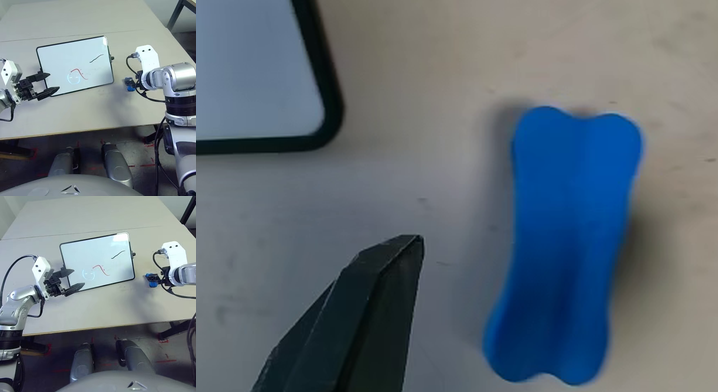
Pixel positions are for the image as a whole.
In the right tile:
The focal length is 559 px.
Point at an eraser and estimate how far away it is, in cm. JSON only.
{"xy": [564, 244], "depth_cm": 14.0}
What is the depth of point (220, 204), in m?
0.164
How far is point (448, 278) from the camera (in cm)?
15.8
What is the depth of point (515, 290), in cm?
14.1
